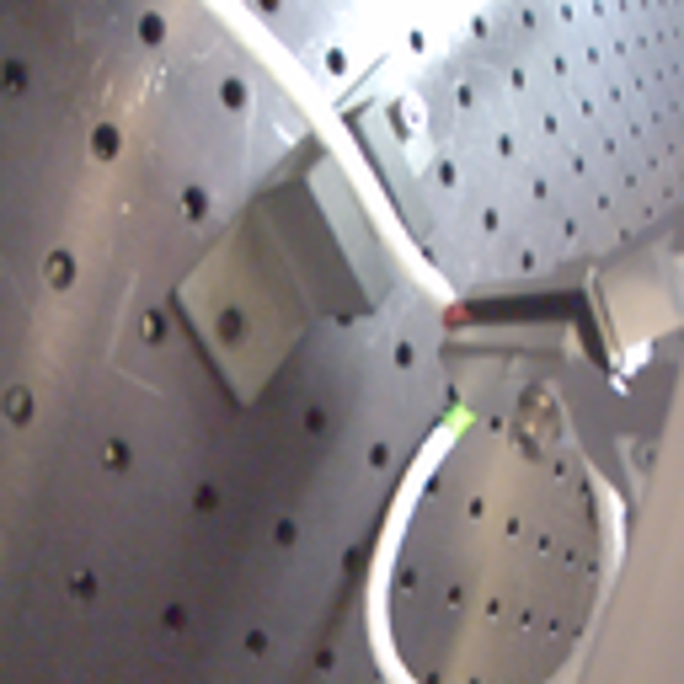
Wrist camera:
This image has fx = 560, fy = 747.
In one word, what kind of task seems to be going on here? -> Cabling
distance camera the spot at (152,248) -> 12.5 cm
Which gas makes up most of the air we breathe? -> Nitrogen
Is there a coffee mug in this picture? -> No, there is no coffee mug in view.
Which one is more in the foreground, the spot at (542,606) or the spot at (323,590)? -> the spot at (323,590)
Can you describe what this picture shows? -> A metal surface dotted with rows of holes holds a grey bracket, with white cable-like lengths, one tipped in red and one in bright green, near other metal parts.
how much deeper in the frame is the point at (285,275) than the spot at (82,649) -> 2.8 cm
